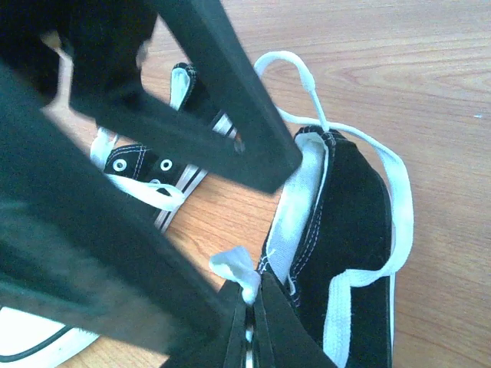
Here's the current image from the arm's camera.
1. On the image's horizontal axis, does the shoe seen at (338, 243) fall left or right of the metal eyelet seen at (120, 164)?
right
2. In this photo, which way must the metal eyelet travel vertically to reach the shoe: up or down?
down
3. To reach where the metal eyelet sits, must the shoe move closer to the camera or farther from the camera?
farther
